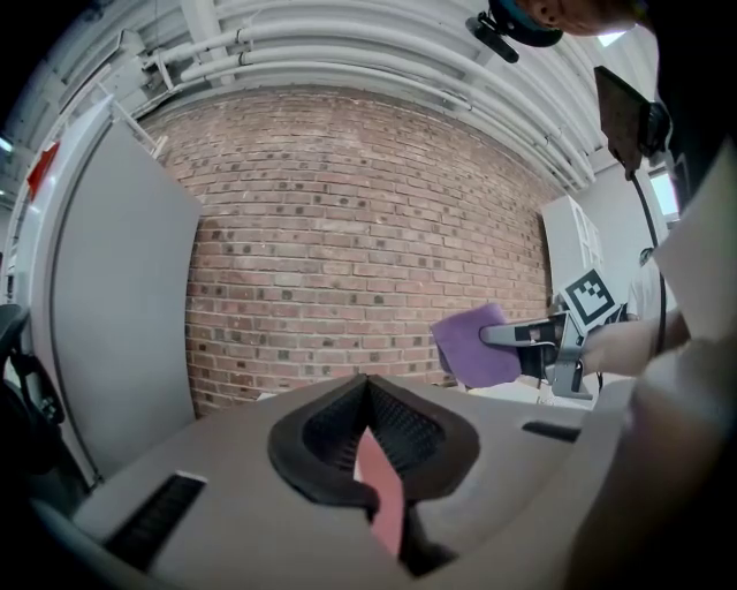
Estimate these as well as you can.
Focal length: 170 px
### is the cloth at (475, 346) closer than 4.9 inches to the camera
Format: JSON
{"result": false}

### Determine whether the spot at pixel (381, 410) or the spot at pixel (378, 164) is closer to the camera. Format: JSON
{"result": "spot at pixel (381, 410)"}

### Depth estimate for the spot at pixel (255, 362), please. [inches] Round it. Format: JSON
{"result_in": 23}

### What is the distance between the camera and the spot at pixel (396, 323)? [inches] Round it. Format: JSON
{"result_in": 28}

### Compute the depth of the spot at pixel (442, 258) in camera coordinates. [inches] Round it. Format: JSON
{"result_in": 30}

### For the spot at pixel (346, 275) and the spot at pixel (472, 187), whose distance to the camera is larger? Format: JSON
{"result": "spot at pixel (472, 187)"}

### Length of the straight line joining the spot at pixel (381, 410) and the cloth at (475, 346)? [inches] Round it. Format: JSON
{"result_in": 9}

